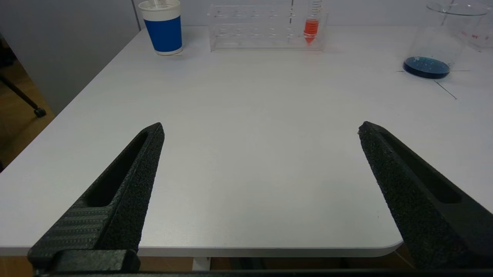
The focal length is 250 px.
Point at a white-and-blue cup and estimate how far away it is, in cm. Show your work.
Location: (161, 14)
Opposite edges: (146, 28), (180, 26)
Size in pixels = √((180 - 146)² + (28 - 26)²) = 34 px
Real size ≈ 6.5 cm
Distance = focal length · real size / size in pixels = 250 · 6.5 / 34 = 47.8 cm
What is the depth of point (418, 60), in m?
0.43
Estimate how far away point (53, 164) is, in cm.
28.2
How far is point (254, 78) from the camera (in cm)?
43.3
